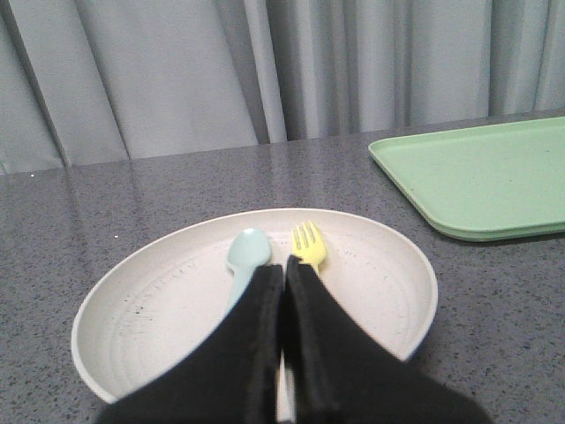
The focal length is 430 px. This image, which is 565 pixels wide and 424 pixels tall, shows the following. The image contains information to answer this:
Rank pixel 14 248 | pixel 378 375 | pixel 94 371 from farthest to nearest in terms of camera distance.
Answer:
1. pixel 14 248
2. pixel 94 371
3. pixel 378 375

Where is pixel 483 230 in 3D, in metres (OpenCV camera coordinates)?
(0.139, 0.027, 0.302)

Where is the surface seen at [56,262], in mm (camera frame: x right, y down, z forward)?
(-187, 58, 361)

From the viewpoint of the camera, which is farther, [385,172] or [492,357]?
[385,172]

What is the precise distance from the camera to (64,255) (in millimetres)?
372

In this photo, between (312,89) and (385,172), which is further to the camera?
(312,89)

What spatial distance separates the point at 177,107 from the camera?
24.10 inches

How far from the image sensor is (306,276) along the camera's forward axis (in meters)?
0.108

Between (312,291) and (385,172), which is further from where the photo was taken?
(385,172)

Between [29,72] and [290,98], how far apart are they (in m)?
0.355

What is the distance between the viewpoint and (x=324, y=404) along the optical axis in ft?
0.193

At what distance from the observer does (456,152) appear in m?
0.500

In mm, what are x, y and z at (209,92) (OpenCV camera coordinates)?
(-103, -140, 605)

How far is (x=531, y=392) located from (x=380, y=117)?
491 millimetres

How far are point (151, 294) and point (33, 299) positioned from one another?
0.310 ft

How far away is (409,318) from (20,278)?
29.4 centimetres

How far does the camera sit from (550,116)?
61.5 cm

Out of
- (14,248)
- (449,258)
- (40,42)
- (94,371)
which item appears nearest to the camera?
(94,371)

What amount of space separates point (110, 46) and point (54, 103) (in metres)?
0.111

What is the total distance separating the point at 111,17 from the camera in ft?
1.840

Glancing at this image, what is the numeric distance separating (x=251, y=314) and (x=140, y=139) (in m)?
0.588

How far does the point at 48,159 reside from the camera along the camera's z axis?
0.627 meters

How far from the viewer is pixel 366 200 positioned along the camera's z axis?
0.411 metres
